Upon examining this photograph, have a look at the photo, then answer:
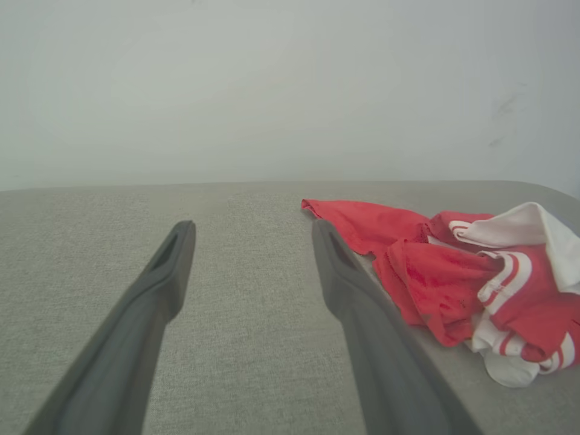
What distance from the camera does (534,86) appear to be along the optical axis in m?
0.73

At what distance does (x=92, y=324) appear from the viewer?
0.21m

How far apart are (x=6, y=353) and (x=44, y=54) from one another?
0.50 metres

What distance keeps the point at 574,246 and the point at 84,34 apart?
663 millimetres

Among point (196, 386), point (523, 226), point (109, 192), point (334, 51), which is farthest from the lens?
point (334, 51)

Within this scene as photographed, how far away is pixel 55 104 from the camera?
0.48 m

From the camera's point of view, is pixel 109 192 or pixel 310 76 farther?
pixel 310 76

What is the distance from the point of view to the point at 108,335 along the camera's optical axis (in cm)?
6.0

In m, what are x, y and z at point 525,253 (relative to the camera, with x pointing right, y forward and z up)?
(0.157, 0.208, -0.024)

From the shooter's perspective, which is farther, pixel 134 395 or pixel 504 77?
pixel 504 77

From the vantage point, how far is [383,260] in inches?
11.46

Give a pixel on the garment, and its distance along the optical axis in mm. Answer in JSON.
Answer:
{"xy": [441, 278], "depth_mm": 249}

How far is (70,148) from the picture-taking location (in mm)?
528

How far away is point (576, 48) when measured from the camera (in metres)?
0.70

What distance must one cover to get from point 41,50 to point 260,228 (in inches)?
19.38

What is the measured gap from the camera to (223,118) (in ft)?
1.88

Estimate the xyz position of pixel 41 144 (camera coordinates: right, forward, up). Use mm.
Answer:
(-477, 511, 141)

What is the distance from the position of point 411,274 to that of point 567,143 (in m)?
0.94
